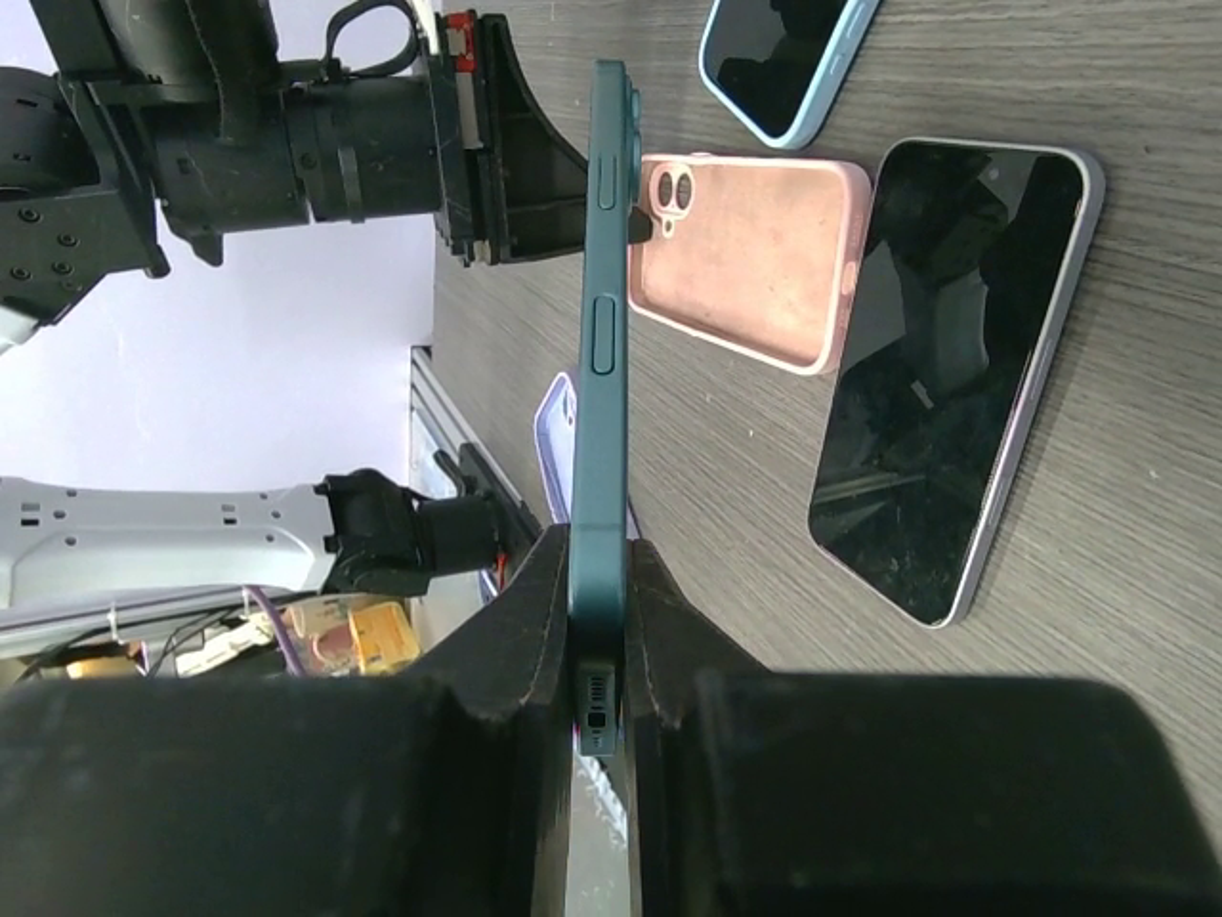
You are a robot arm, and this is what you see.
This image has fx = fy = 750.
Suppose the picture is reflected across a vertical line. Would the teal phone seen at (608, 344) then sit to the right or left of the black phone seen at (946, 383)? right
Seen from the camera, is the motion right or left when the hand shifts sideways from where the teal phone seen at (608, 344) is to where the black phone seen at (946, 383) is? right
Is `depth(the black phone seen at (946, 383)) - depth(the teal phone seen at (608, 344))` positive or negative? positive
